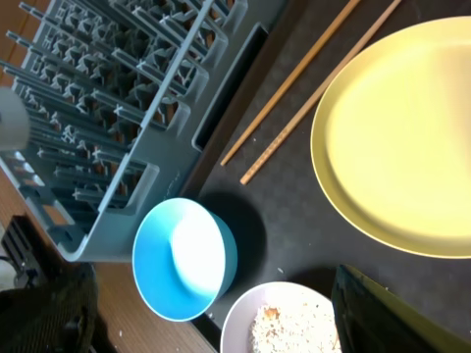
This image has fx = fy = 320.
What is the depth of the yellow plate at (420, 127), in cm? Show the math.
True size ≈ 18.5 cm
Edge pixels: (419, 25), (419, 253)
Apparent size = 253 - 25 = 228 px
Distance from the camera = focal length · true size / apparent size = 320 · 18.5 / 228 = 26.0 cm
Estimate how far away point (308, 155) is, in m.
0.310
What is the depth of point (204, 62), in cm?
31.9
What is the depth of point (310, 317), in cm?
27.5
